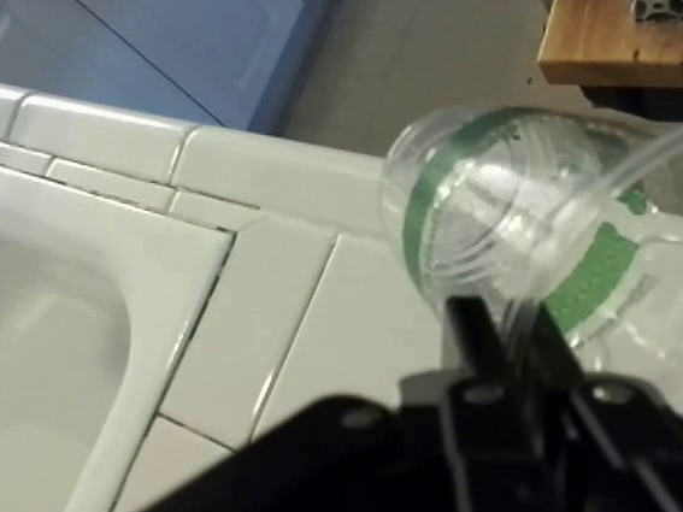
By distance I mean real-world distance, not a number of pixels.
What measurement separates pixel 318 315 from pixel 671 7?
337 mm

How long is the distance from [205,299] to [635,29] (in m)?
0.355

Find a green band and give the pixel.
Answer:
(592, 278)

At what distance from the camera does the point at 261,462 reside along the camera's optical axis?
4.34 inches

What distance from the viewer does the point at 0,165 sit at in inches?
22.28

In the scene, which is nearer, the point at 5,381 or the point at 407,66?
the point at 5,381

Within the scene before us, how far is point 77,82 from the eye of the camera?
130.7 cm

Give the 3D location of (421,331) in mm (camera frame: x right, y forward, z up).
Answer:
(34, 378, -33)

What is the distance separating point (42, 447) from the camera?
29.01 inches

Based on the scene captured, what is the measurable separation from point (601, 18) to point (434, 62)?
3.444ft

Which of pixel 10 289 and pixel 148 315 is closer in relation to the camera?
pixel 148 315

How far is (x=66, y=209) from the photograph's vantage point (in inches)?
20.46

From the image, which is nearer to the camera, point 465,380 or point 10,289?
point 465,380

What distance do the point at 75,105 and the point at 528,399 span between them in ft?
1.535

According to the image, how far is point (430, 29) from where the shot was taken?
1.680 metres

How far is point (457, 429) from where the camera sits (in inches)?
4.68

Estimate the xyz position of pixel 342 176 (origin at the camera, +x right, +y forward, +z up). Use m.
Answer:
(0.001, 0.428, 0.039)

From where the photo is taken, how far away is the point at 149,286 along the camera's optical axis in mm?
462
